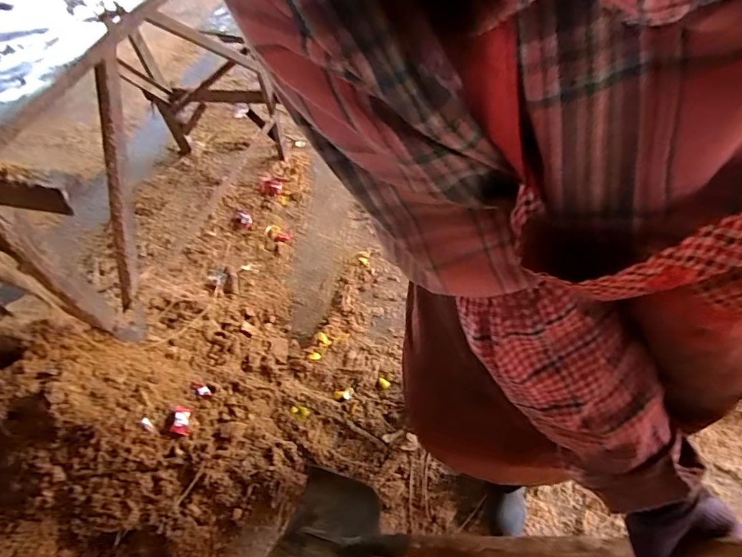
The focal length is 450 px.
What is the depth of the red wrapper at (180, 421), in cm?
112.4
